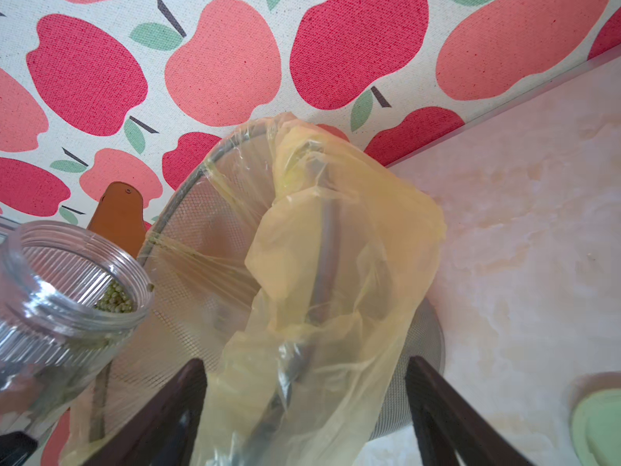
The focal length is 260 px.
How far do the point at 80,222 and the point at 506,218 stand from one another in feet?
2.855

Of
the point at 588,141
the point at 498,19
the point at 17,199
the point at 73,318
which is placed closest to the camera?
the point at 73,318

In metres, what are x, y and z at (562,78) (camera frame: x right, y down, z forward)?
(0.340, -0.195, 0.357)

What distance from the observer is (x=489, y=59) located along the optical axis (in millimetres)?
365

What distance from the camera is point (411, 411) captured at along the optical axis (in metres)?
0.094

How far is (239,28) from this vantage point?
1.092 ft

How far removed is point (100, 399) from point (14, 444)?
0.068 meters

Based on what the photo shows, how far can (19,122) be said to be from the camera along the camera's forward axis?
16.53 inches

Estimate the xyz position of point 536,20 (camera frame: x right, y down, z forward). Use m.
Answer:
(0.285, -0.251, 0.330)

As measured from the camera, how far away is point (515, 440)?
24.5 centimetres

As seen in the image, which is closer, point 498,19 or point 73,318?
point 73,318

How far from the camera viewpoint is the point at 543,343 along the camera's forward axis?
0.849 ft

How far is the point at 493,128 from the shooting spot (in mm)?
377

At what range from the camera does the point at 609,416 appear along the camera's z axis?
219mm

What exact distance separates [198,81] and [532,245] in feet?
1.568

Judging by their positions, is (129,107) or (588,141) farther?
(129,107)

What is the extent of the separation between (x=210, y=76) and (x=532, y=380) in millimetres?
510
